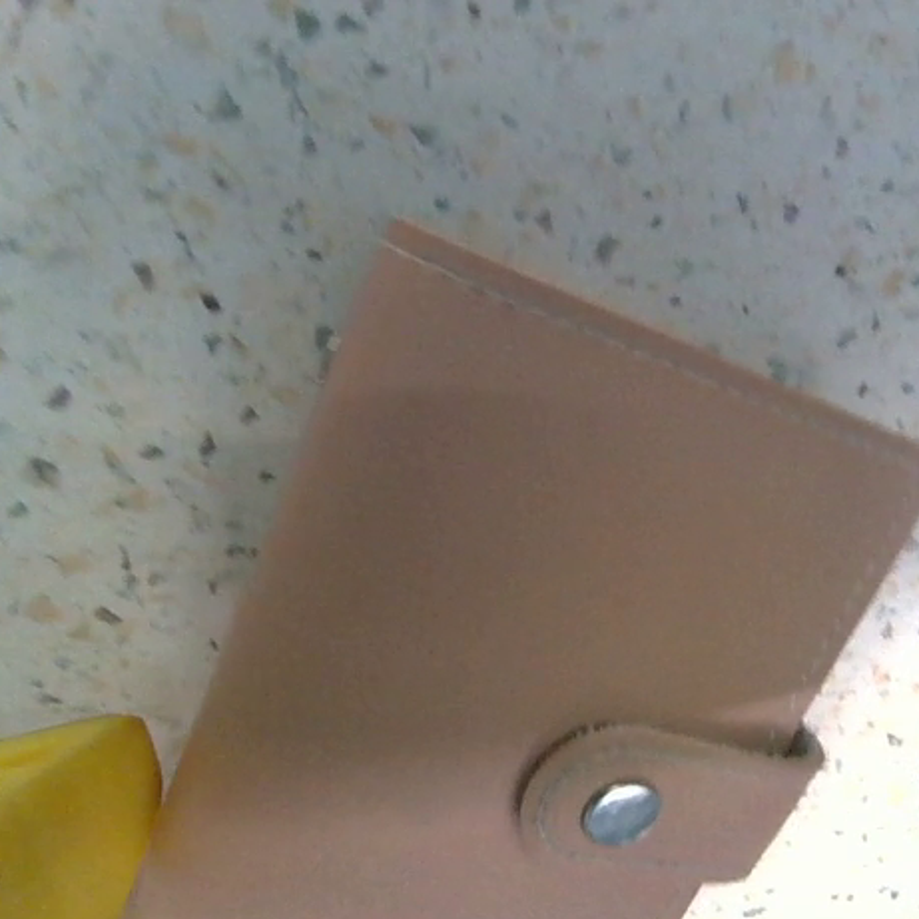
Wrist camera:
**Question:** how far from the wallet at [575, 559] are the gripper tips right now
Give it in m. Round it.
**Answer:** 0.03 m

